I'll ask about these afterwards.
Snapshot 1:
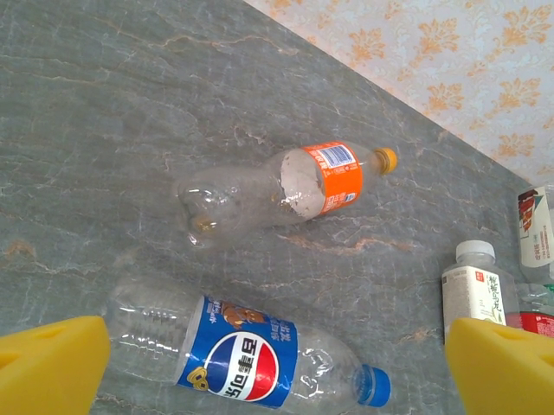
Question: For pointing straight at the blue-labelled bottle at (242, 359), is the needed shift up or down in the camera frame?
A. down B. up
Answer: A. down

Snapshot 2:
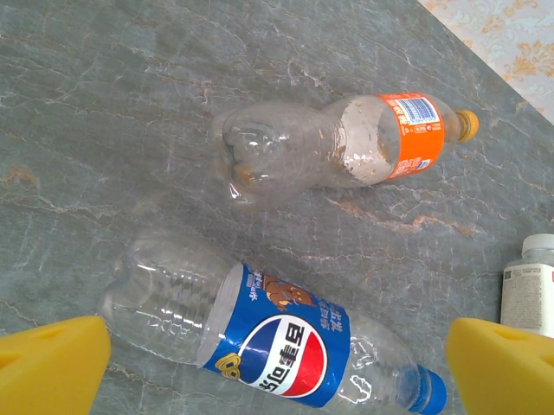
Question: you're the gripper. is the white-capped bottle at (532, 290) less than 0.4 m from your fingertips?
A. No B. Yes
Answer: B. Yes

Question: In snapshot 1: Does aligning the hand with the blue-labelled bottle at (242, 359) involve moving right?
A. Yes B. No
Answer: B. No

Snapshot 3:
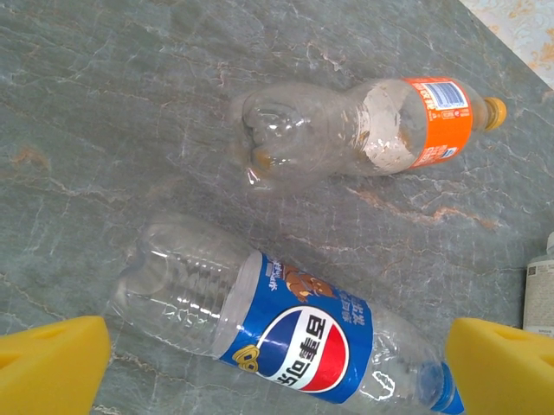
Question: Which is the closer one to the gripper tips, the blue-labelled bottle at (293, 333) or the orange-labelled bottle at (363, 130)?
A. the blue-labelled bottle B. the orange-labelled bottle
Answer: A. the blue-labelled bottle

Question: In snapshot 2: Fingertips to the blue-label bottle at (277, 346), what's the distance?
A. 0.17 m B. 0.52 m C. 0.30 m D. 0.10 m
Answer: D. 0.10 m

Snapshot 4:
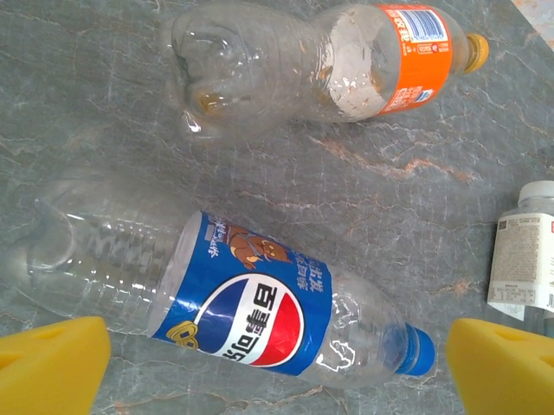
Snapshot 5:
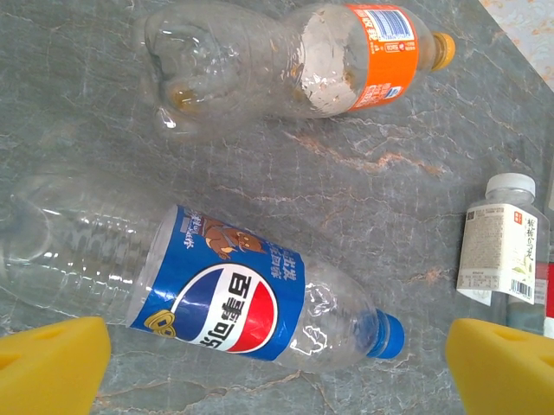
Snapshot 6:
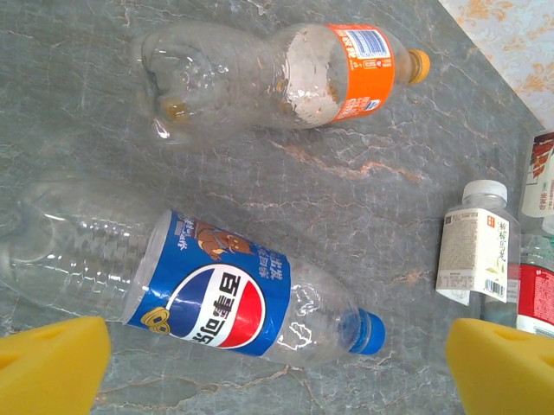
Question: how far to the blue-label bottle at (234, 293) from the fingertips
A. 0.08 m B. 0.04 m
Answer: A. 0.08 m

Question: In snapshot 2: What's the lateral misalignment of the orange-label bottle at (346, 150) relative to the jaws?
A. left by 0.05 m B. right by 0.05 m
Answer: B. right by 0.05 m

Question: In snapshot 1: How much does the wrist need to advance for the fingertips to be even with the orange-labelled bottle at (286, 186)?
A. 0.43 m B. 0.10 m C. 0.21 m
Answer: C. 0.21 m

